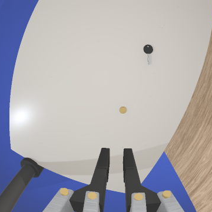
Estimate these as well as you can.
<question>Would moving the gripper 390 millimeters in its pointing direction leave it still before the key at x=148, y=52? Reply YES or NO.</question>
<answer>NO.</answer>
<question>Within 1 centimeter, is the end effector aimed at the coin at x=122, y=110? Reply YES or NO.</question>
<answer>NO.</answer>
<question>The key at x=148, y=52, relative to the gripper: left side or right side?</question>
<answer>Right.</answer>
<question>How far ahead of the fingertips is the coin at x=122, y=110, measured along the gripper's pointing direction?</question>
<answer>Approx. 209 millimeters.</answer>
